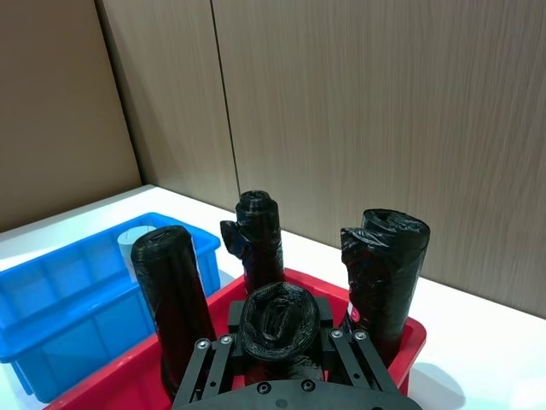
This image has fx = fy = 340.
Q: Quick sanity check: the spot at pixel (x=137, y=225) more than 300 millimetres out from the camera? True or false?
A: True
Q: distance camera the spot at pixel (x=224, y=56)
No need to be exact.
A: Approximately 553 millimetres
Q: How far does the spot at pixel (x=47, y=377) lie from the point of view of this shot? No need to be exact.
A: Approximately 304 millimetres
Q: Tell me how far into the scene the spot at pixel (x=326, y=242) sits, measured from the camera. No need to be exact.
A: Approximately 536 millimetres
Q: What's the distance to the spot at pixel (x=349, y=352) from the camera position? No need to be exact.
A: Approximately 130 millimetres
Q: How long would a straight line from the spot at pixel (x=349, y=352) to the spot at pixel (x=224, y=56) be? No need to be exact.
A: Approximately 531 millimetres
